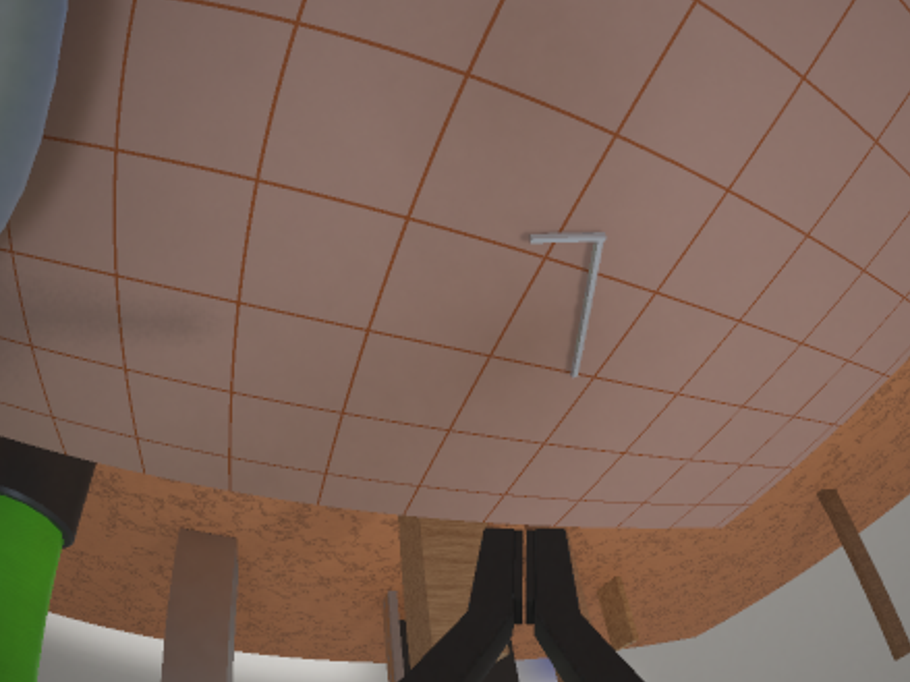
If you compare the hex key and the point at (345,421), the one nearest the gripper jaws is the hex key.
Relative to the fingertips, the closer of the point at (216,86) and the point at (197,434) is the point at (216,86).
